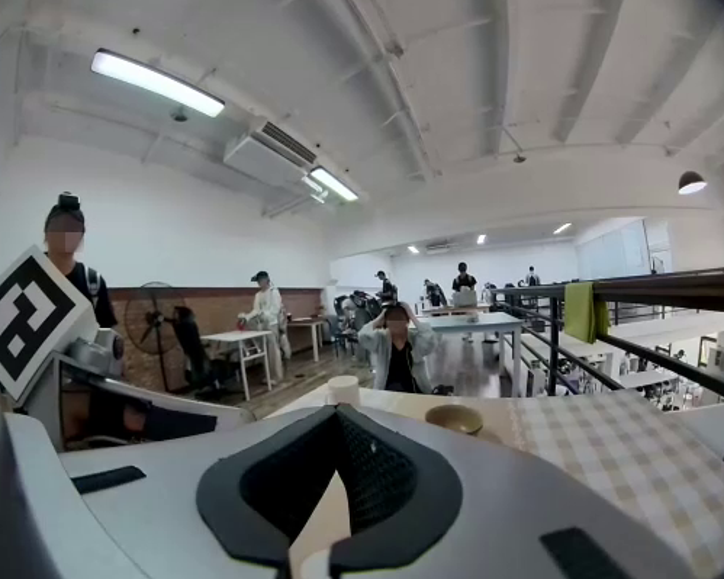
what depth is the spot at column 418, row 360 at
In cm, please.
145.8
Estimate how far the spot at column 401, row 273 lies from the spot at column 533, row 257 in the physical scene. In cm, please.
395.7
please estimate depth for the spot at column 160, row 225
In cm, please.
206.0
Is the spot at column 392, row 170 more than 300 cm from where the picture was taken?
yes
